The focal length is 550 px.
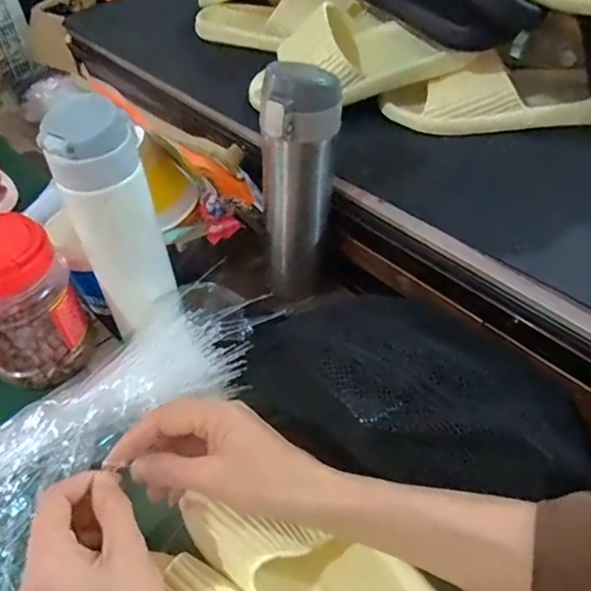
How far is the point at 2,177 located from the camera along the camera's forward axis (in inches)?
27.11

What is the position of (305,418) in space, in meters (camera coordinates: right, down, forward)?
(0.008, 0.098, 0.437)

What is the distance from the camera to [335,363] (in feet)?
1.38

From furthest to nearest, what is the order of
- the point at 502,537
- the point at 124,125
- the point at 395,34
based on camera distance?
the point at 395,34 → the point at 124,125 → the point at 502,537

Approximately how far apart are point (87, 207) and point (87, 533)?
0.23m

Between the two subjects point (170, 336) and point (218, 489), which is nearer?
point (218, 489)

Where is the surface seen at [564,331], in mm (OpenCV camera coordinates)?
(198, 26, 402)

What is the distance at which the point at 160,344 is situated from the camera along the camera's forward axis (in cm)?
45.4

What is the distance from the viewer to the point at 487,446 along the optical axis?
379 millimetres

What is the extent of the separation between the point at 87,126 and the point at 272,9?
453mm

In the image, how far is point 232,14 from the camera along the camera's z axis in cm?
74.6

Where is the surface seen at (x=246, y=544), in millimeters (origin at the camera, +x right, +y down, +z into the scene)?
(-30, 155, 340)

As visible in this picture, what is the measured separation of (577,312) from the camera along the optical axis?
0.39 meters

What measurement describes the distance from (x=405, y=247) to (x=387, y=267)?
0.121 ft

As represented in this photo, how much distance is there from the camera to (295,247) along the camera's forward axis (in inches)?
20.55

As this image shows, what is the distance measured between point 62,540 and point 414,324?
280mm

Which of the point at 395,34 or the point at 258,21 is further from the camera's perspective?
the point at 258,21

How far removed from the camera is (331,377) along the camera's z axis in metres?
0.42

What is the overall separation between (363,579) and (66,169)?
0.34 metres

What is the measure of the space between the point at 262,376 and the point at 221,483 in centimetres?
13.9

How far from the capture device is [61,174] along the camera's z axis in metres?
0.38

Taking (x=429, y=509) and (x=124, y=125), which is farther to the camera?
(x=124, y=125)

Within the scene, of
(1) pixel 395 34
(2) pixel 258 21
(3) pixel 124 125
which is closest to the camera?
(3) pixel 124 125
